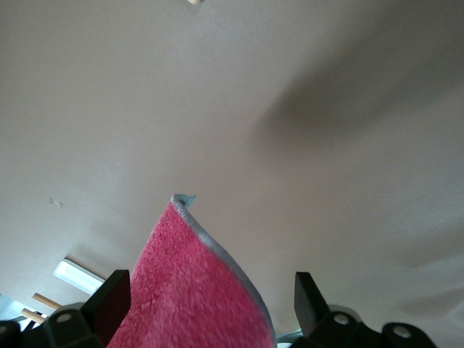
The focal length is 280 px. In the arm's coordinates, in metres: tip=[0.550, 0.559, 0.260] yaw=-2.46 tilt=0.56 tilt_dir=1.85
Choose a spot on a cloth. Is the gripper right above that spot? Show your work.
Cloth: pixel (181, 289)
Where the gripper would land: (215, 277)
Gap right in the picture ≈ -0.019 m
Gap up in the picture ≈ -0.009 m
Picture right, in the arm's axes = (cos(yaw), sin(yaw)) = (cos(-2.46), sin(-2.46)) = (-0.777, -0.630)
Picture up, in the arm's axes = (-sin(yaw), cos(yaw)) = (0.630, -0.777)
Move = gap right × picture right + gap up × picture up = -0.019 × (-0.777, -0.630) + (-0.009) × (0.630, -0.777) = (0.009, 0.019) m
New position = tip + move = (0.550, 0.559) + (0.009, 0.019) = (0.559, 0.578) m
Distance to move = √(0.009² + 0.019²) = 0.021 m
Lined up (within 0.02 m)? 0.021 ≥ 0.02, so no
